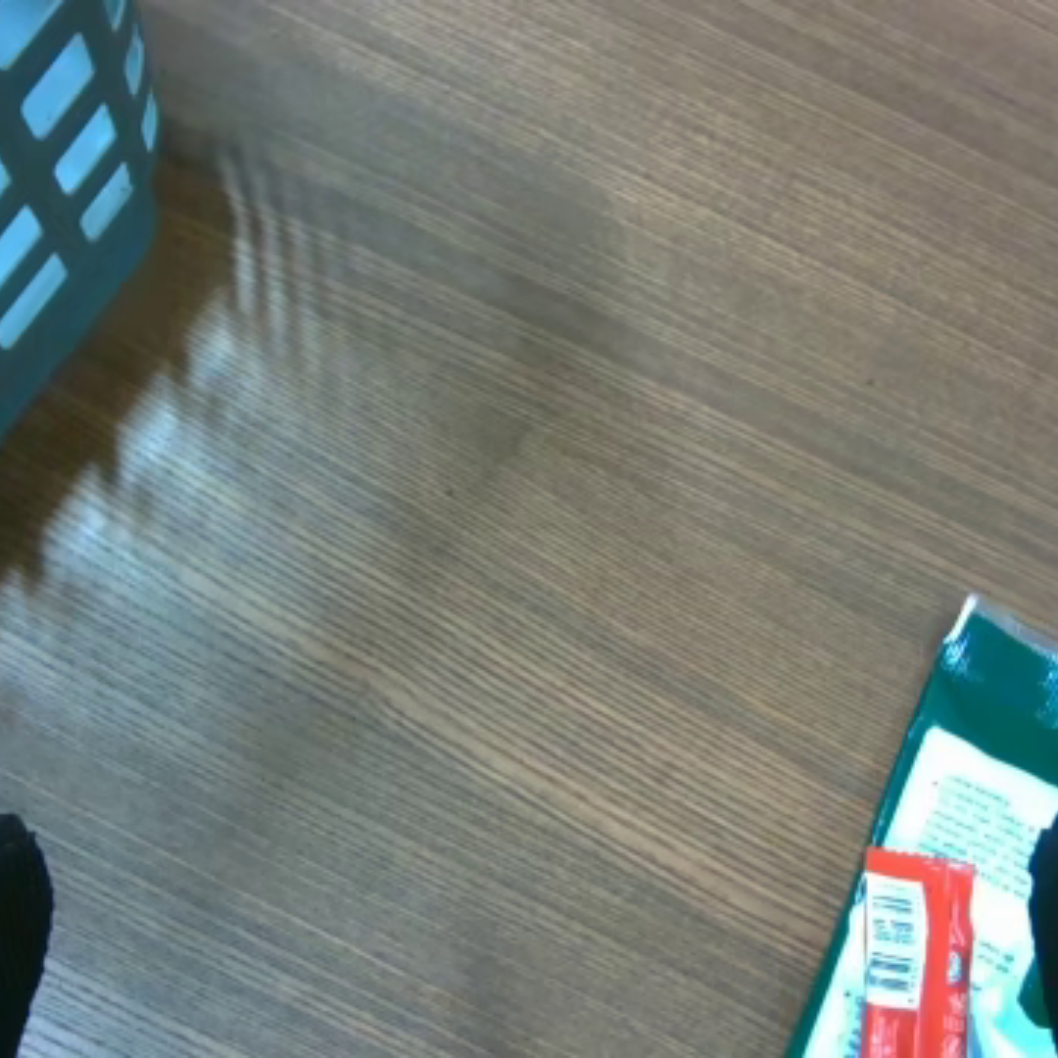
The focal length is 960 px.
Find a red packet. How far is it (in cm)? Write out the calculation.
Location: (918, 891)
Opposite edges: (865, 953), (971, 953)
Span in pixels = 971 − 865 = 106 px
Physical span ≈ 3.1 cm
Depth = focal length × physical span / span in pixels = 960 × 3.1 / 106 = 28.1 cm
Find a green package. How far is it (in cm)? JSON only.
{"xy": [1044, 736], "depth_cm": 29.3}
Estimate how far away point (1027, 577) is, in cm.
31.0
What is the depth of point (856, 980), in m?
0.270
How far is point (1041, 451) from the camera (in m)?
0.323
